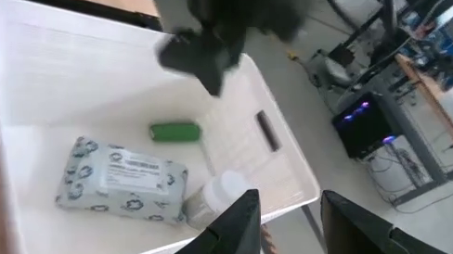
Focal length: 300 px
claw tip to the white bottle near (212, 199) distance = 38.3 cm
